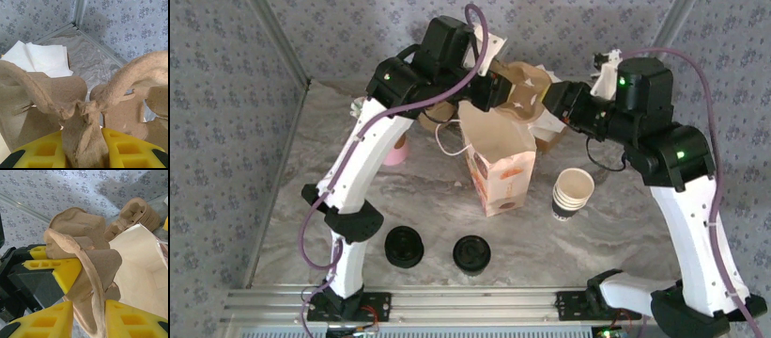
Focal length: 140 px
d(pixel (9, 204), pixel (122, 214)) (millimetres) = 643
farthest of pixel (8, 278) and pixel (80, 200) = pixel (80, 200)
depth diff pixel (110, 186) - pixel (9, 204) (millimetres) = -181
